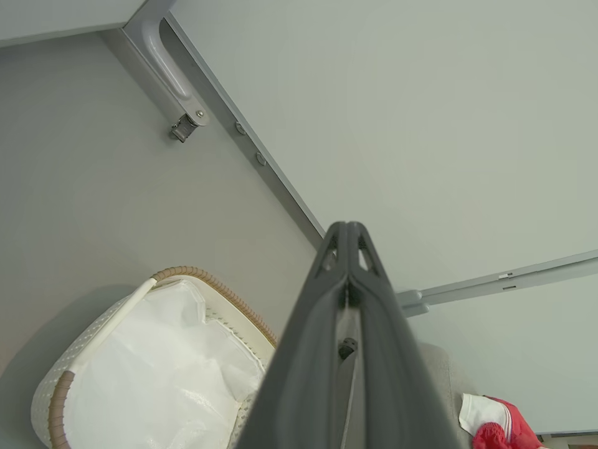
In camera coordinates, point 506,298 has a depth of 82.8 centimetres.
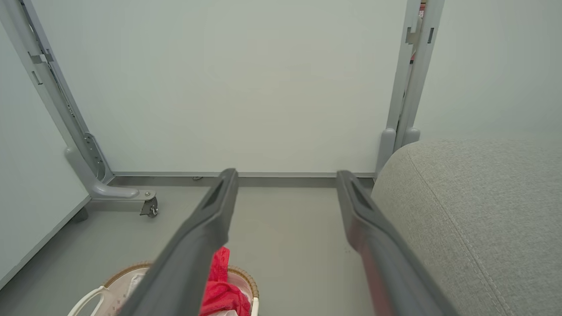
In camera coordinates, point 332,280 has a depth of 59.1 centimetres.
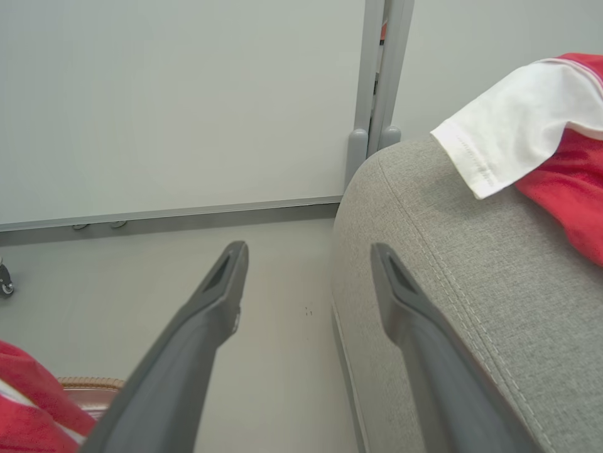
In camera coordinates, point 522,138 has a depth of 21.2 centimetres.
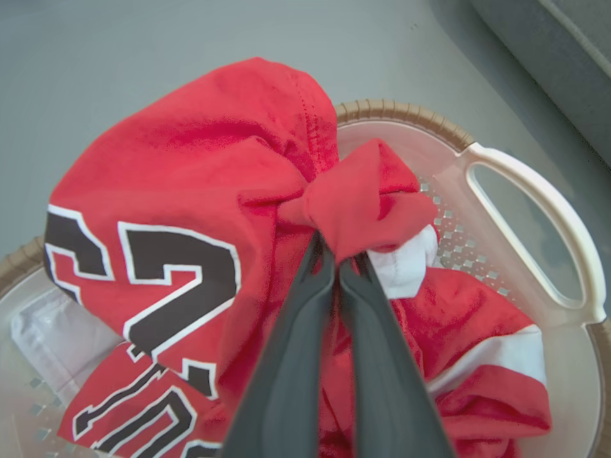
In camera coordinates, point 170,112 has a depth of 14.5 centimetres.
